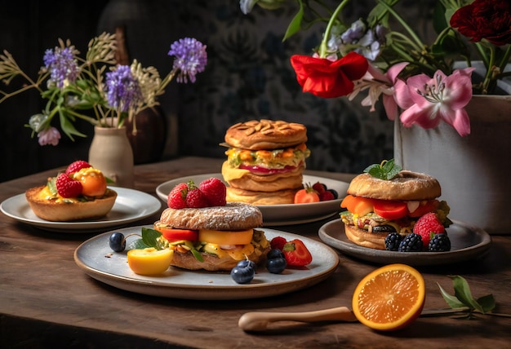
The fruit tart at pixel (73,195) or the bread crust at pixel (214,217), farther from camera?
fruit tart
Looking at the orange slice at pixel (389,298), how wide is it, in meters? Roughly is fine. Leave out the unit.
0.07
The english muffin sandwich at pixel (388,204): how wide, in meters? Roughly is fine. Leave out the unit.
0.11
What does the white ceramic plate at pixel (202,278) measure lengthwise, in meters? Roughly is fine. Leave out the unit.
0.23
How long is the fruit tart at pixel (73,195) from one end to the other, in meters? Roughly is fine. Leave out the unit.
0.10
